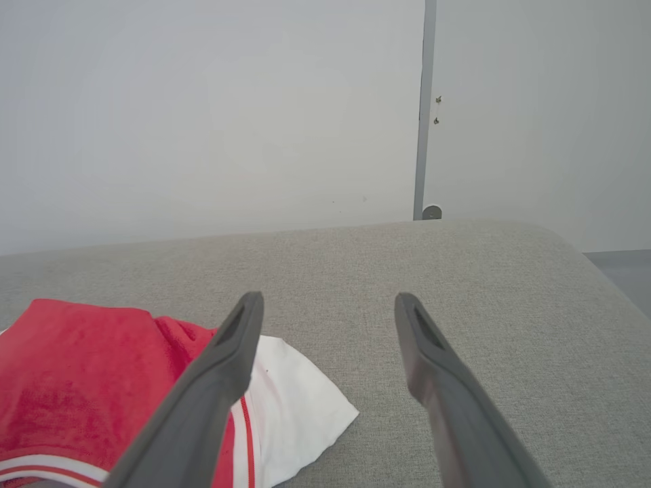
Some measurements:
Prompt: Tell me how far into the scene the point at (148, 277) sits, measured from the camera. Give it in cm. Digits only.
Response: 42

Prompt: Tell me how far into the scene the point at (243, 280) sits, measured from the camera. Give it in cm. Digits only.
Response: 39

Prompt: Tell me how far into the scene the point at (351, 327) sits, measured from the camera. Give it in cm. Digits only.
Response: 32

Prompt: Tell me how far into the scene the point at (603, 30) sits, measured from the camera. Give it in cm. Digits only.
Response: 56

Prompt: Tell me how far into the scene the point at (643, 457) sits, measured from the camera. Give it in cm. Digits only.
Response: 21

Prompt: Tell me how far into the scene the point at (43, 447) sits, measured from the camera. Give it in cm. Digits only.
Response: 22

